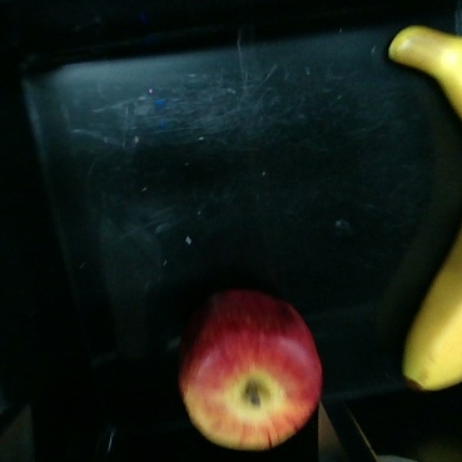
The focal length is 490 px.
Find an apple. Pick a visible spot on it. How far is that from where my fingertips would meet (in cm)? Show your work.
Where the fingertips would meet: at (178, 412), depth ≈ 16.4 cm
Apple: at (251, 367), depth ≈ 21.3 cm
Ahead = object depth − fingertip depth = 21.3 − 16.4 = 4.9 cm
Right of the fingertips ≈ 2.9 cm
Down from the fingertips ≈ -0.2 cm
Straight-line distance = √(ahead² + right² + down²) = √(4.9² + 2.9² + (-0.2)²) = 5.7 cm
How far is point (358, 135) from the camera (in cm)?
25.1
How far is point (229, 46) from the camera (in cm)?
23.3
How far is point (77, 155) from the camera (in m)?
0.242
